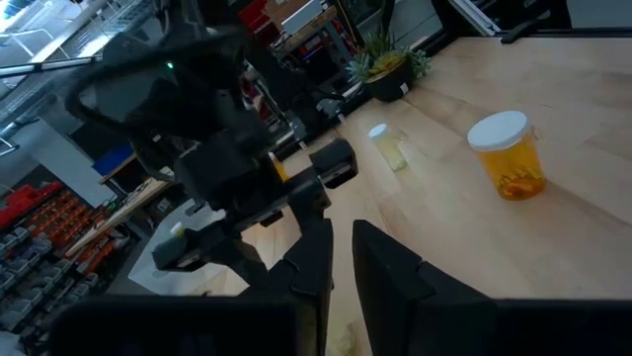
The axial distance from the jaws to the white cap at x=497, y=133 is 156 mm.
To center the white cap at x=497, y=133 on the tool axis, the gripper moves 132 mm right and 5 mm up.
